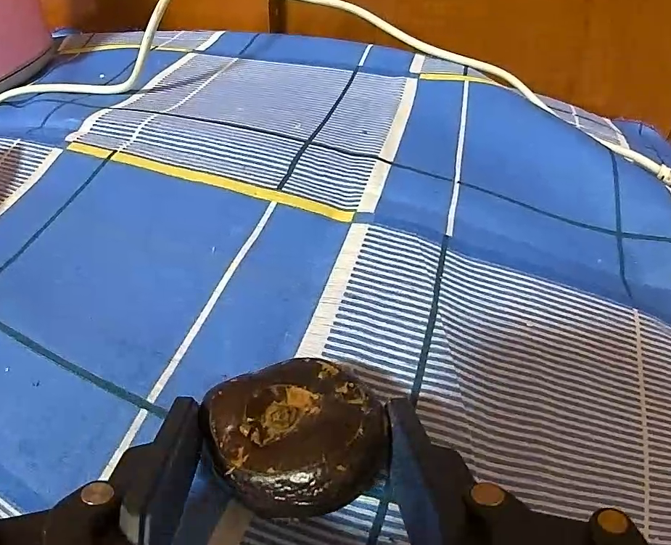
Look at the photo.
<question>Tell me the distance from the viewpoint to the bench located at x=555, y=305. Measure in centimeters. Round it. Digits only.</question>
<answer>17</answer>
<question>Tell me the distance from the viewpoint to the dark fruit located at x=297, y=447. Measure in centimeters. Round it. Digits only.</question>
<answer>10</answer>
<question>Tell me the distance from the viewpoint to the spot at x=541, y=410. Measure in centimeters. Round it. Digits only.</question>
<answer>14</answer>
<question>Tell me the distance from the viewpoint to the spot at x=282, y=384. Measure in centimeters. Round it. Digits only.</question>
<answer>11</answer>
<question>Tell me the distance from the viewpoint to the spot at x=437, y=409. Measure in centimeters. Round it. Digits only.</question>
<answer>13</answer>
<question>Tell me the distance from the viewpoint to the spot at x=388, y=317. Measure in centimeters. Round it. Digits only.</question>
<answer>16</answer>
<question>distance from camera to the spot at x=553, y=474 (centimeters)? Round it. Digits only.</question>
<answer>12</answer>
